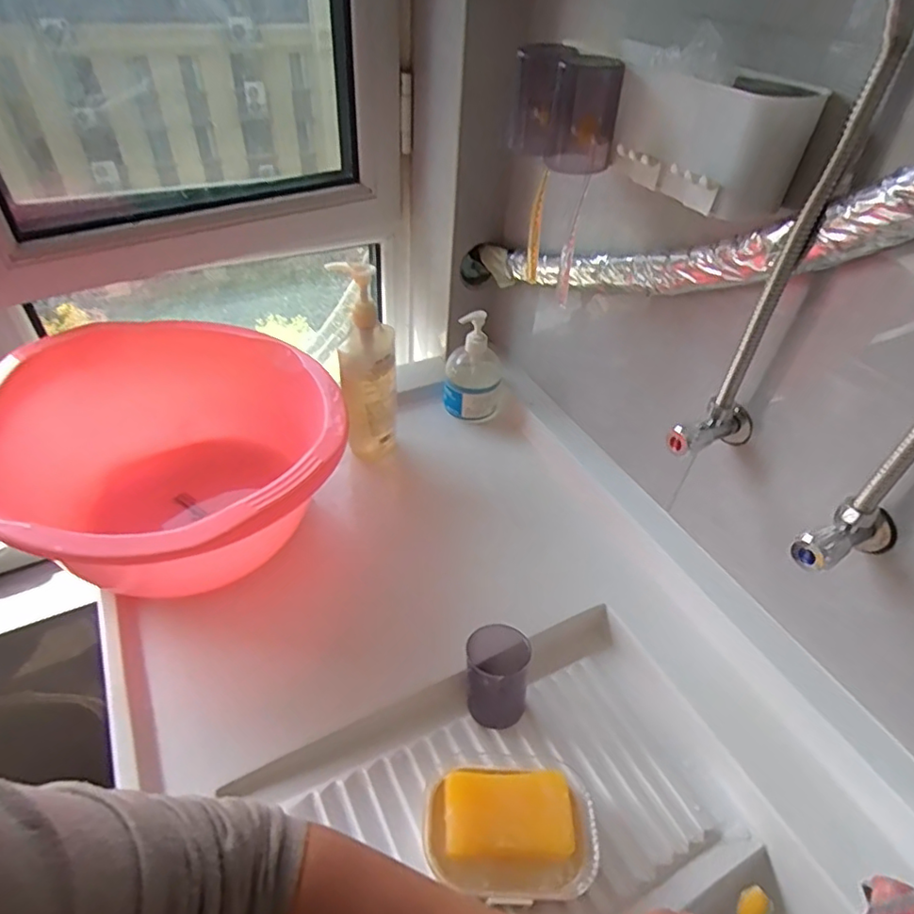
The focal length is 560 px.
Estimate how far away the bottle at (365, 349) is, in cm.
73.0
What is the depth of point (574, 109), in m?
0.50
